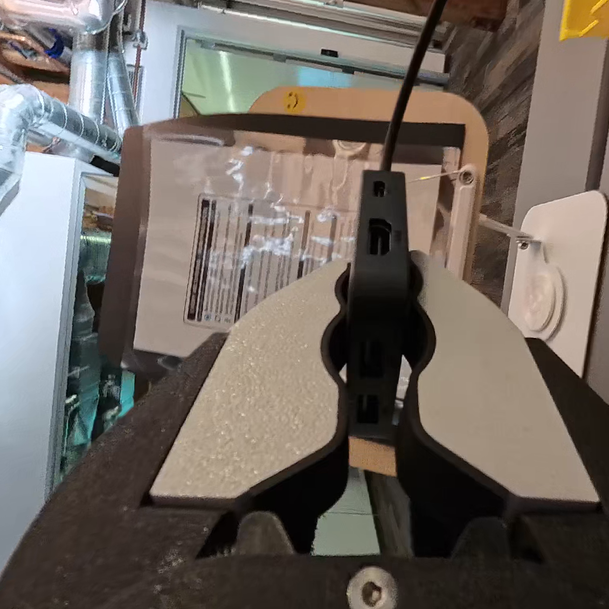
The real-world distance between the black switch at pixel <380, 249> and the spot at pixel <505, 210> is approximately 95.4 inches.
A string stretched from the spot at pixel <3, 171> to the spot at pixel <98, 485> would measure 118.1 inches.
Between the black switch at pixel <380, 249> and the spot at pixel <220, 486>, the one more in the foreground is the spot at pixel <220, 486>.
